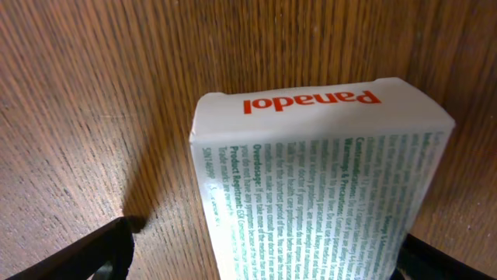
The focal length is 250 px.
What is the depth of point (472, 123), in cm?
8.0
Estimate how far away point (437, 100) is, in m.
0.075
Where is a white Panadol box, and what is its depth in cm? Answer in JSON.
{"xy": [316, 156], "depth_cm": 5.8}
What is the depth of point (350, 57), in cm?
6.9
